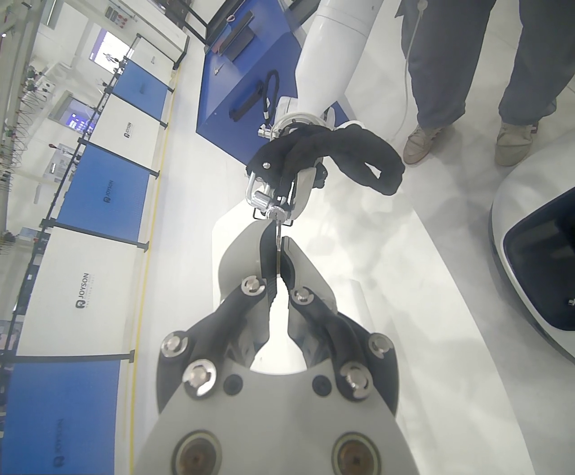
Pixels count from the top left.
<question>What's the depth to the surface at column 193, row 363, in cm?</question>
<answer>roughly 6.2 cm</answer>
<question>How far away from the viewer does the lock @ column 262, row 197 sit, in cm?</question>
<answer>roughly 20.6 cm</answer>
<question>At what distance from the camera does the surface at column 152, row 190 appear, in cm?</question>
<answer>roughly 363.0 cm</answer>
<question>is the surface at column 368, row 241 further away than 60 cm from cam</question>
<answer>nope</answer>
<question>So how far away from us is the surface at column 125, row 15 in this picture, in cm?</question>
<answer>roughly 411.0 cm</answer>
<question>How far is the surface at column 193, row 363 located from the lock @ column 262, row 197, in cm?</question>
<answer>roughly 16.3 cm</answer>
